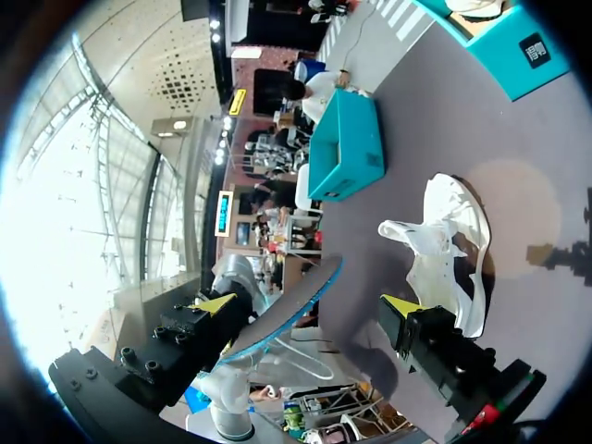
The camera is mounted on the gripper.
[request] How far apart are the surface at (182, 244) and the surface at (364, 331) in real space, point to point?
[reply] 7.07 meters.
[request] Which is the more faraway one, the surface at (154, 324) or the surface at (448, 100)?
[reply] The surface at (154, 324).
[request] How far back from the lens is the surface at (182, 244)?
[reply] 5.85 meters.
